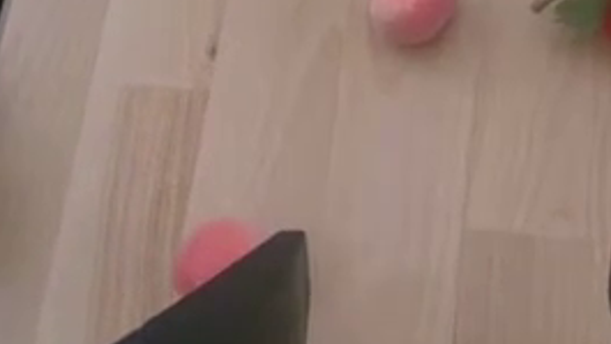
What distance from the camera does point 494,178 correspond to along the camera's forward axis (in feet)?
0.77

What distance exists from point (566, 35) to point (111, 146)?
163mm

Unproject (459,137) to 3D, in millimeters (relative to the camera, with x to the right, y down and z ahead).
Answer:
(51, -11, 242)

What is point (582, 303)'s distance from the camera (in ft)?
0.71

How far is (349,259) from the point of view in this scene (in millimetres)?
241

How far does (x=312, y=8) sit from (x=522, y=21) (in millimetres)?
75

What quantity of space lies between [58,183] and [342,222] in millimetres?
105

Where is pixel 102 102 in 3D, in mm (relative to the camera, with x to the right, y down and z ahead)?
(-72, -25, 282)

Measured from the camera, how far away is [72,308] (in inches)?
10.37

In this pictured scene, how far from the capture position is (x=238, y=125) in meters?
0.27

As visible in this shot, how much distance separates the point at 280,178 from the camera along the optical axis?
0.26 metres

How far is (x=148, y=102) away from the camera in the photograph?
27.7 cm

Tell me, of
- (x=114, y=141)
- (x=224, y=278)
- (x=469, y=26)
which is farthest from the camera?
(x=114, y=141)

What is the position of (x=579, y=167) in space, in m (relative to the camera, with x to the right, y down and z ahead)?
(0.087, -0.002, 0.229)

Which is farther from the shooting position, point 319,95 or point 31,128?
point 31,128

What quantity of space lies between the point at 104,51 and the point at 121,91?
18 millimetres

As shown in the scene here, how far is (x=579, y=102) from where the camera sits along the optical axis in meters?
0.23

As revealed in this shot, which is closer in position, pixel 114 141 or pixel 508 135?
pixel 508 135

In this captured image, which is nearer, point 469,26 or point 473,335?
point 473,335

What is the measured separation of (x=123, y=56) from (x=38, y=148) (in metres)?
0.04

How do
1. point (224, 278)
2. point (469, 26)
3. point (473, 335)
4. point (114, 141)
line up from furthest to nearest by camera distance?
point (114, 141)
point (469, 26)
point (473, 335)
point (224, 278)

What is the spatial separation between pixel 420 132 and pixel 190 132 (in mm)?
82

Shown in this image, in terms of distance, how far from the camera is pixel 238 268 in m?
0.09
